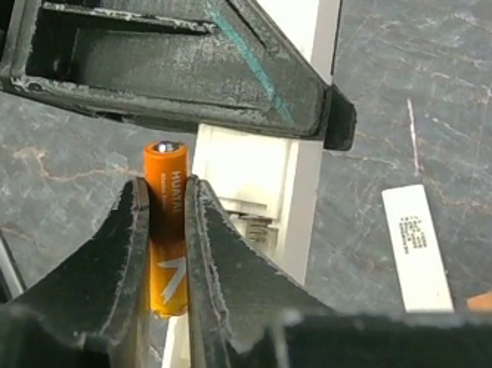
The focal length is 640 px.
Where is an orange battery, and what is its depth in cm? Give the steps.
Position in the image: (163, 154)
Edges: (166, 141), (166, 317)
Apparent size = 317 - 141 = 176 px
True size: about 4.0 cm
Distance from the camera = focal length * true size / apparent size = 640 * 4.0 / 176 = 14.5 cm
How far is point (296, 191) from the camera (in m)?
0.16
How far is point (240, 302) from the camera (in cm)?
7.8
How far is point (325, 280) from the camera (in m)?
0.44
